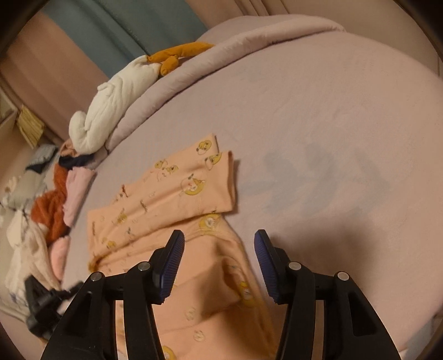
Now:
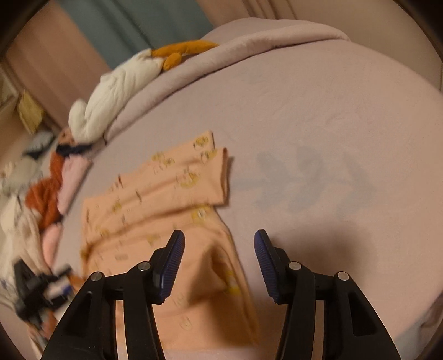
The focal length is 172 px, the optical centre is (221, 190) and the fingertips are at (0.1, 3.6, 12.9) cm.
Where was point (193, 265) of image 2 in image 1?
[203, 276]
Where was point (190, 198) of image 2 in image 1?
[196, 206]
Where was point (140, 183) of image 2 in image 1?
[144, 192]
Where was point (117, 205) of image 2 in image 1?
[122, 216]
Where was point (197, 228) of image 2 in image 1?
[205, 237]
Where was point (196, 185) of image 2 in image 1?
[202, 191]
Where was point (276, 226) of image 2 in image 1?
[287, 231]
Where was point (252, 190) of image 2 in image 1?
[261, 194]
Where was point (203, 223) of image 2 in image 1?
[211, 232]
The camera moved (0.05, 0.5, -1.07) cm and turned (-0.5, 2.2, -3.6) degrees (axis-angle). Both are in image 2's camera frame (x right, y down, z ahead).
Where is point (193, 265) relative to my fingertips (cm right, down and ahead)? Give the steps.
In image 1: (203, 276)
Lens distortion: small
With the camera's turn undone = (203, 276) rotated by (0.5, -2.2, 3.6) degrees = (191, 273)
Shift in y = 273 - 265 = 8 px, too small to triangulate
Depth ≈ 16.7 cm
Right of the camera ≈ -2.9 cm
Down from the camera ≈ 7.8 cm
From the fingertips = (right, down, depth) - fingertips = (-2.9, 7.8, 16.7) - (0.1, 3.6, 12.9) = (-3.0, 4.2, 3.8) cm
Is that point where the fingertips would close? no
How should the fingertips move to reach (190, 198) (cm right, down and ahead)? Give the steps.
In image 1: (196, 206)
Lens distortion: small
With the camera's turn undone = (196, 206) rotated by (0.5, -2.2, 3.6) degrees = (188, 203)
Shift in y = 203 - 198 = 5 px, too small to triangulate
Depth ≈ 19.4 cm
Right of the camera = (x - centre x) · depth / focal length = (190 - 221) · 19.4 / 172 = -3.5 cm
Down from the camera = (y - centre y) · depth / focal length = (198 - 190) · 19.4 / 172 = 0.9 cm
From the fingertips = (right, down, depth) - fingertips = (-3.5, 0.9, 19.4) - (0.1, 3.6, 12.9) = (-3.6, -2.7, 6.5) cm
Is that point where the fingertips would close? no
